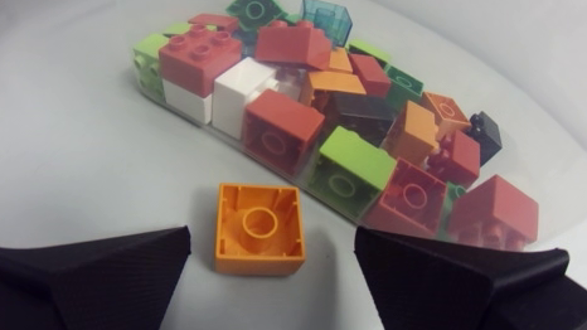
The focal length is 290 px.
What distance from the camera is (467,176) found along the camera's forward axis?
81 mm

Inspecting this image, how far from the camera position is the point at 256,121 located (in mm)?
124

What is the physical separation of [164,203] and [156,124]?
0.054m

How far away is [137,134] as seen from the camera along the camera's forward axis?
0.470 ft

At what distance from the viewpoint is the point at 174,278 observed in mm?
93

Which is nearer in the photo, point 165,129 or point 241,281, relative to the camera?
point 241,281

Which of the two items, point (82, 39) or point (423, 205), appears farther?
point (82, 39)

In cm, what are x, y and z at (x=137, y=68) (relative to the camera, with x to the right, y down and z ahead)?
(-9.3, -5.8, 14.7)

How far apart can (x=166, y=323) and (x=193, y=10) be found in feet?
0.402

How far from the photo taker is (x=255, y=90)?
110 millimetres

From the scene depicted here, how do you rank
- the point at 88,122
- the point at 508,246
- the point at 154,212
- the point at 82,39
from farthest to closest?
the point at 82,39 > the point at 88,122 > the point at 154,212 > the point at 508,246

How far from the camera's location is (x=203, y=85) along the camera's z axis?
126 mm

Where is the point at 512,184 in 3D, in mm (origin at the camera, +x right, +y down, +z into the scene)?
(70, 6, 72)

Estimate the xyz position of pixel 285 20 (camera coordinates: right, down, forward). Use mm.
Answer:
(-2, -44, 81)

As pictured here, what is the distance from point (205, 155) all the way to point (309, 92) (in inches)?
2.89

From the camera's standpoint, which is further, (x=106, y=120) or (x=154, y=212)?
(x=106, y=120)

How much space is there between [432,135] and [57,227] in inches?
6.21

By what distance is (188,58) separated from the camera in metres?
0.118

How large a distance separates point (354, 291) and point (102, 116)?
0.169 meters

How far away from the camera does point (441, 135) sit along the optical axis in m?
0.078

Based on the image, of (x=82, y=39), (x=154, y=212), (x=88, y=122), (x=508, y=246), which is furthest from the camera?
(x=82, y=39)

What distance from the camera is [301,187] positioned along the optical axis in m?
0.138

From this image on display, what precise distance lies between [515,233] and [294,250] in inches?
3.40
